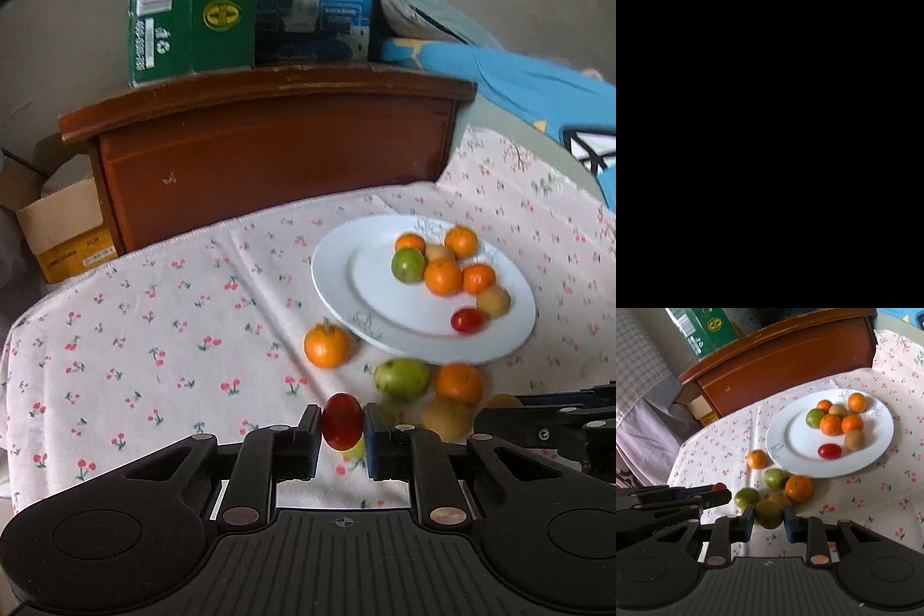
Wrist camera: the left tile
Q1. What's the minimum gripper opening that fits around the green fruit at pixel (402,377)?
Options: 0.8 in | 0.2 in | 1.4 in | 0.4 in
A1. 1.4 in

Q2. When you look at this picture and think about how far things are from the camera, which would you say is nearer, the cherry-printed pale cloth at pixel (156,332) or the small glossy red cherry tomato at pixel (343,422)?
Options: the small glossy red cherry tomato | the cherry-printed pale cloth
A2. the small glossy red cherry tomato

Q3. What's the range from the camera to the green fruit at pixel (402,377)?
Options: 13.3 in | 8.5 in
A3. 8.5 in

